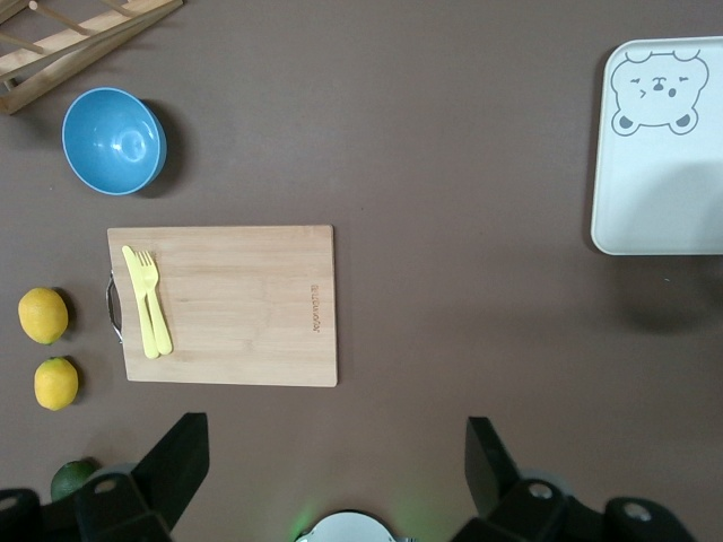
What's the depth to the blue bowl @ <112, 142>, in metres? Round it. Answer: 0.60 metres
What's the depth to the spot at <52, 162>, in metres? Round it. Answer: 0.63 metres
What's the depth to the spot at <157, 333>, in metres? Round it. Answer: 0.65 metres
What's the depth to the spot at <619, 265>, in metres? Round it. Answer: 0.60 metres
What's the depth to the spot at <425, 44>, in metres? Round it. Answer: 0.56 metres
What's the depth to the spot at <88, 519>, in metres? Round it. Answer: 0.09 metres
